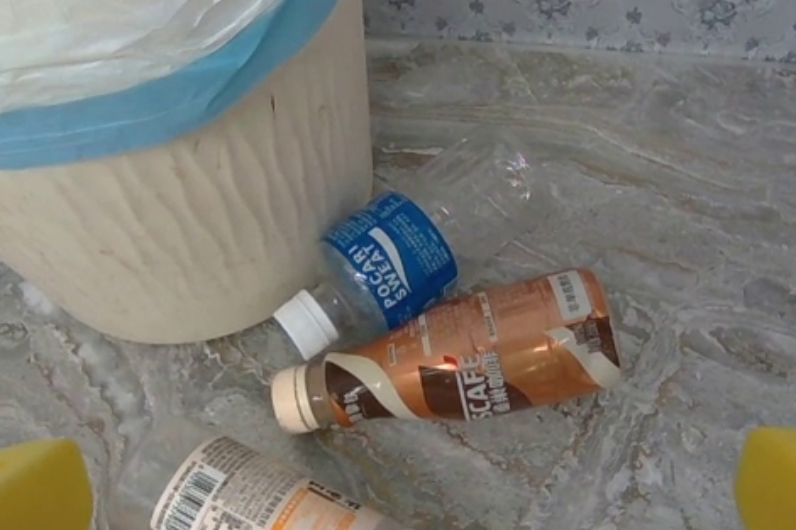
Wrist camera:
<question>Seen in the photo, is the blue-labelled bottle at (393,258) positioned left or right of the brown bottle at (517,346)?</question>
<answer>left</answer>
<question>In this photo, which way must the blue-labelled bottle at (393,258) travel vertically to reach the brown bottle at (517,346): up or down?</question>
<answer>down</answer>
